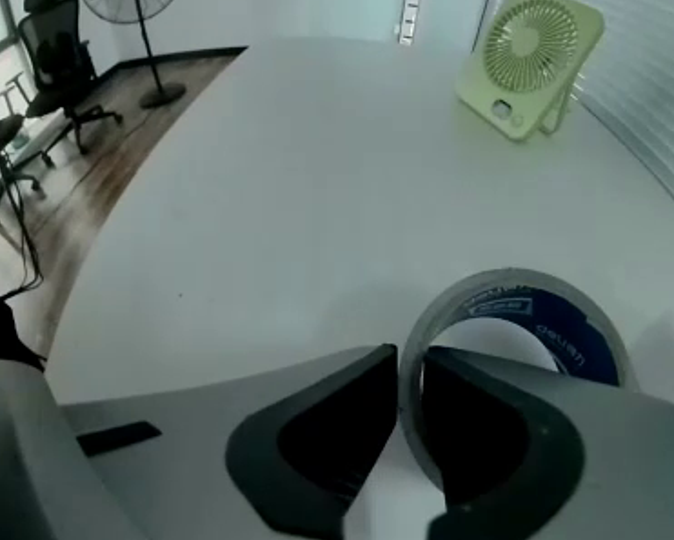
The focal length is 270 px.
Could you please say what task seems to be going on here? The gripper seems to be picking up or putting down a roll of tape on the white table.
Which is farther from the spot the photo was taken from, the spot at pixel (362,13) or the spot at pixel (175,246)? The spot at pixel (362,13).
Check whether the distance from the camera to the spot at pixel (644,266) is below 300mm. (yes/no) Yes.
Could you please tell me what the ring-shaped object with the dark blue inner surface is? It is a roll of tape.
How far into the scene is the pale green fan at (529,60), counting from the camera in mm? No need to be exact. 178mm.
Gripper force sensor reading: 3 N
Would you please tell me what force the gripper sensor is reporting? The gripper force sensor is reporting 3 N.
Distance from camera to the spot at pixel (227,57): does it exceed 1000mm? (yes/no) Yes.
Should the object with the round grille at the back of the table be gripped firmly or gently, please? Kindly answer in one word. Gently
